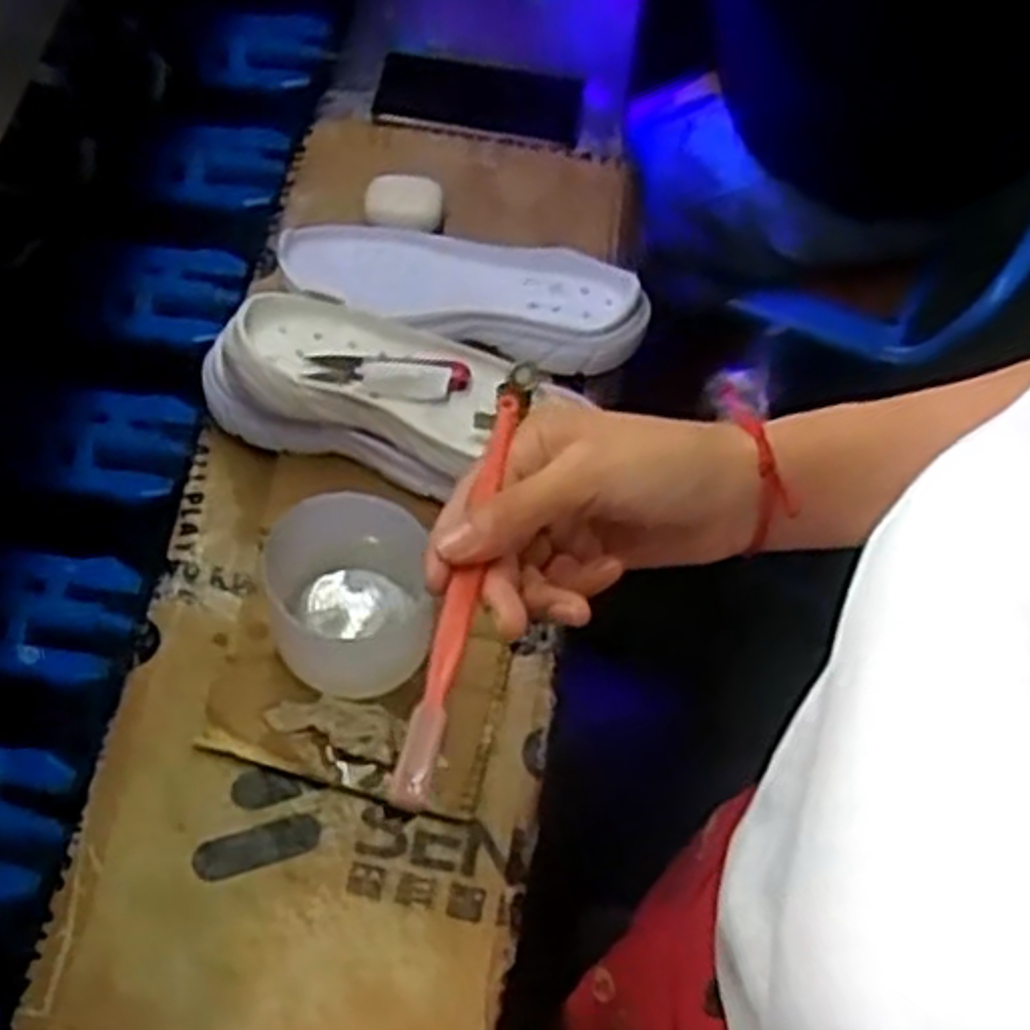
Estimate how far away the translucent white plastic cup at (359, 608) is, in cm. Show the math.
Endpoints: (349, 491), (349, 700)
True size: about 11.7 cm
Apparent size = 700 - 491 = 209 px
Focal length: about 1200 px
Distance = focal length * true size / apparent size = 1200 * 11.7 / 209 = 67.2 cm
